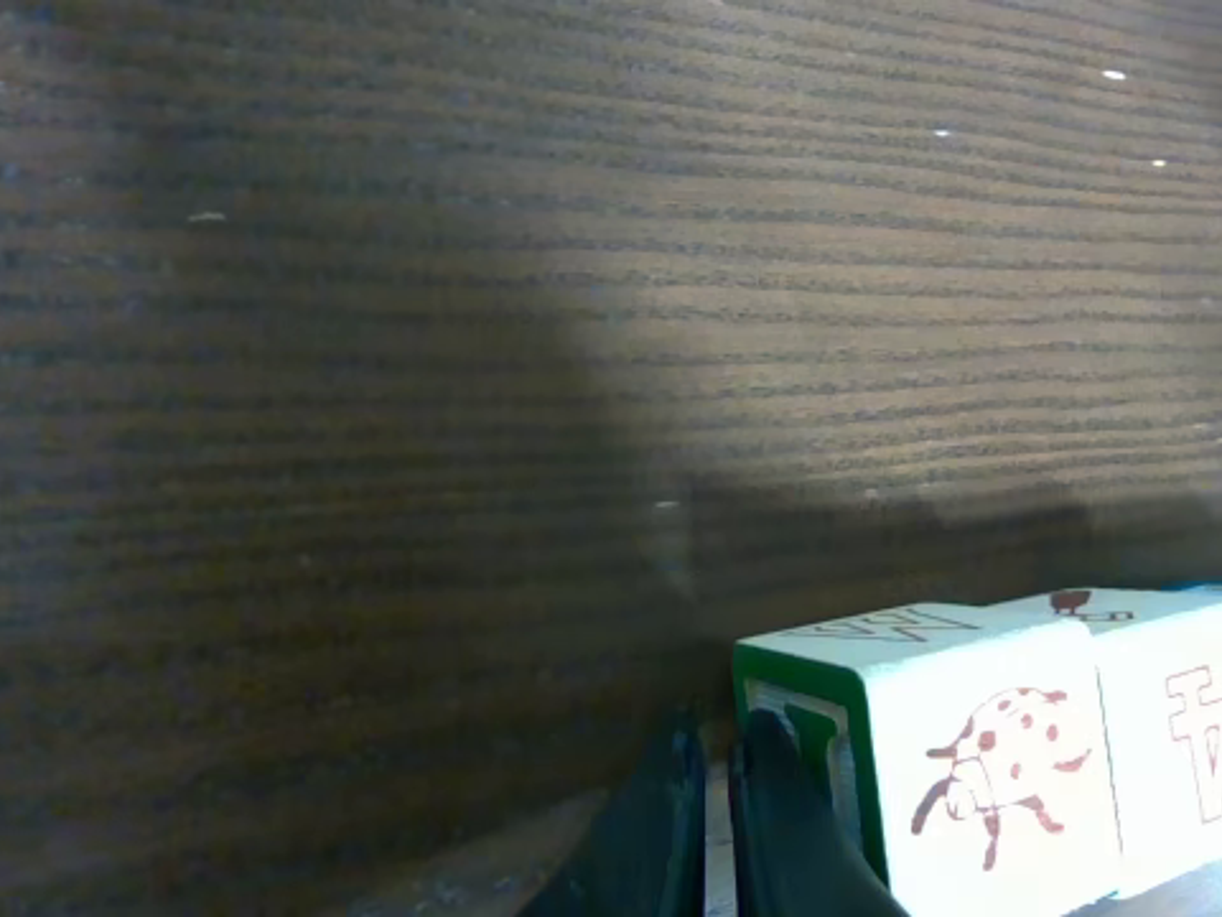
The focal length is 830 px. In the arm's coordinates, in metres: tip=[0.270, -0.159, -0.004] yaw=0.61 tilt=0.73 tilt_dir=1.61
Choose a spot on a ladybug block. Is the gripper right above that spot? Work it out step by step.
Ladybug block: at (999, 767)
Where the gripper would land: (695, 745)
Gap right in the image ≈ 0.019 m
Gap up in the image ≈ 0.001 m
Image right, in the arm's axes = (cos(yaw), sin(yaw)) = (cos(0.61), sin(0.61)) = (0.820, 0.573)
Image up, in the arm's axes = (-sin(yaw), cos(yaw)) = (-0.573, 0.820)
Move = gap right * image right + gap up * image up = 0.019 * (0.820, 0.573) + 0.001 * (-0.573, 0.820) = (0.015, 0.012) m
New position = tip + move = (0.270, -0.159) + (0.015, 0.012) = (0.285, -0.147) m
Distance to move = sqrt(0.015^2 + 0.012^2) = 0.019 m
Lined up (within 0.02 m)? 0.019 < 0.02, so yes
